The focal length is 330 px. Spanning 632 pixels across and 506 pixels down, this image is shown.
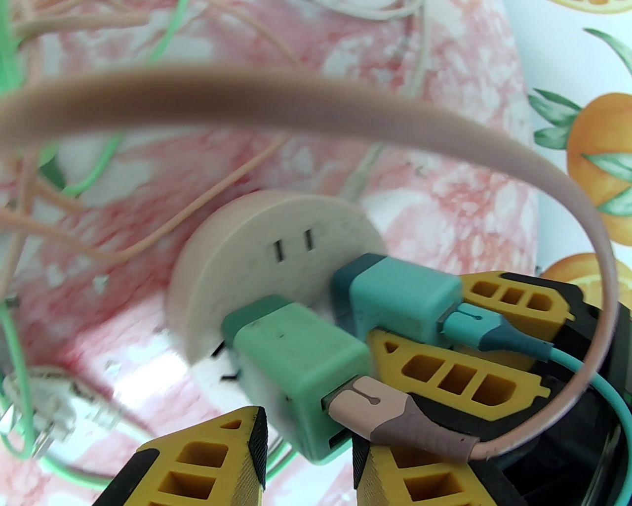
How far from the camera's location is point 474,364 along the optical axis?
0.081 metres

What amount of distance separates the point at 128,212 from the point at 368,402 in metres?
0.102

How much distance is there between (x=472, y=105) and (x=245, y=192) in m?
0.239

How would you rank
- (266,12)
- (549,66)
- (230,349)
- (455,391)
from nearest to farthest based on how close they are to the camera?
(455,391) → (230,349) → (266,12) → (549,66)

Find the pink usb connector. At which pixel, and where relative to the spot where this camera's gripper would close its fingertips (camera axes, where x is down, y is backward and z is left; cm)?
(375, 410), offset (-0.9, 2.0, -2.1)

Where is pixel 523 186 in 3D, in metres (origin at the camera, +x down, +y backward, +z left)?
(-0.094, -0.374, -0.295)

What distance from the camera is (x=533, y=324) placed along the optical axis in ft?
0.289

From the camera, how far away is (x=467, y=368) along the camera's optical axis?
0.081 meters

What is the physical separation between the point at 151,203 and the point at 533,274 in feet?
1.925

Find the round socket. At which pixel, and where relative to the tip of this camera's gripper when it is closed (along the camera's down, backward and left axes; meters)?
(276, 222), offset (-0.057, -0.021, 0.005)

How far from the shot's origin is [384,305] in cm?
10.7

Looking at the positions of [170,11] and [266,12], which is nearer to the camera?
[170,11]

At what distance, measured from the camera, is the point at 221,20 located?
114mm

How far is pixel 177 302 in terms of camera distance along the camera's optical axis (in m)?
0.111

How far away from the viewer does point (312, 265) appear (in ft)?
0.409

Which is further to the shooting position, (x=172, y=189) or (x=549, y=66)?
(x=549, y=66)

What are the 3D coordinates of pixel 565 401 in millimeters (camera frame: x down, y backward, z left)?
(36, -55, -63)

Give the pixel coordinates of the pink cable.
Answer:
[296, 94]

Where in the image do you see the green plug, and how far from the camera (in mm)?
[292, 356], 83 mm

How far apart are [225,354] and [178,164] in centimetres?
7.3

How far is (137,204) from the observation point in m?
0.112
